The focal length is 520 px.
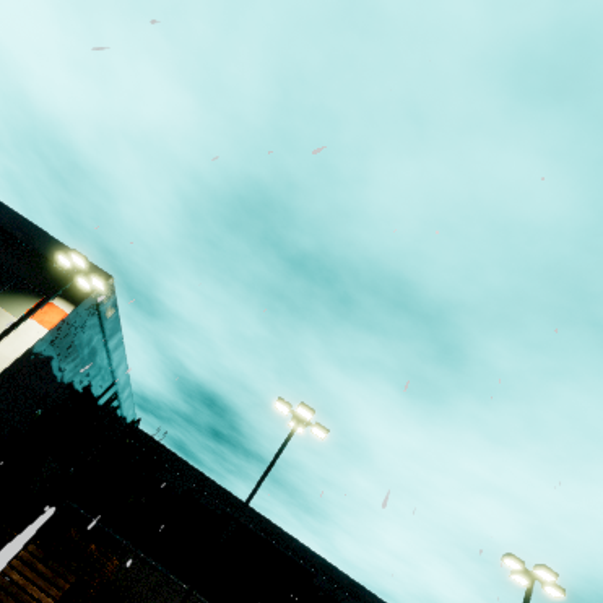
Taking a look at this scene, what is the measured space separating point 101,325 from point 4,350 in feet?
17.6

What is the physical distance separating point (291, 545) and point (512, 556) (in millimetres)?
24584

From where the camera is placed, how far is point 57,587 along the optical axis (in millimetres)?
19908

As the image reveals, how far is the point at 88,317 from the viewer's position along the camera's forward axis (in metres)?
26.5

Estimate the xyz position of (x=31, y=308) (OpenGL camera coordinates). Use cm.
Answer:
(-1048, 1, -2233)

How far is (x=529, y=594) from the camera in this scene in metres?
20.1

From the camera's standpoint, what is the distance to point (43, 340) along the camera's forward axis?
2389 centimetres

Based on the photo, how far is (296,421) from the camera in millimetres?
21839

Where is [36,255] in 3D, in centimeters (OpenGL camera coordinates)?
(-1195, 238, -2557)

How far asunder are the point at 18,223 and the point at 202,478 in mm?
24957

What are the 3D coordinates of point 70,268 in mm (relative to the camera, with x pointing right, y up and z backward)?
(-9752, 1663, -23887)

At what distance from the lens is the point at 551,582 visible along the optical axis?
20178mm

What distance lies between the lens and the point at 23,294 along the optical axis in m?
24.7

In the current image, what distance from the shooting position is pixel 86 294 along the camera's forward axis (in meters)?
24.8

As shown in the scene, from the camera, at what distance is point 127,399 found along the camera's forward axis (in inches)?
1497

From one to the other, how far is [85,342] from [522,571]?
2227 centimetres
